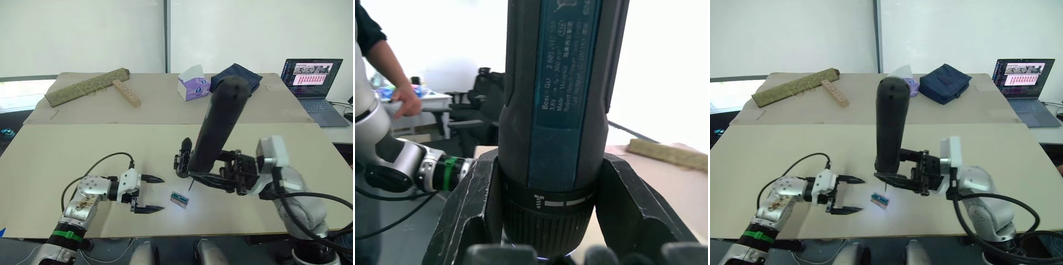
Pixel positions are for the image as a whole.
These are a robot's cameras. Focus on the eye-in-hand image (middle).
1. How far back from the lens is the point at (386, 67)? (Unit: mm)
734 mm, roughly.
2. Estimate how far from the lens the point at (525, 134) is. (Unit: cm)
6.5 cm or so.
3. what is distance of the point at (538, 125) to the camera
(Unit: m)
Its depth is about 0.063 m.
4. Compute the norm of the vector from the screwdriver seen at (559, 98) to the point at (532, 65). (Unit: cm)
1.2 cm or so.
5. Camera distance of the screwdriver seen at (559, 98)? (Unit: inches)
Depth: 2.4 in.
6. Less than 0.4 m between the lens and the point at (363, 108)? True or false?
true
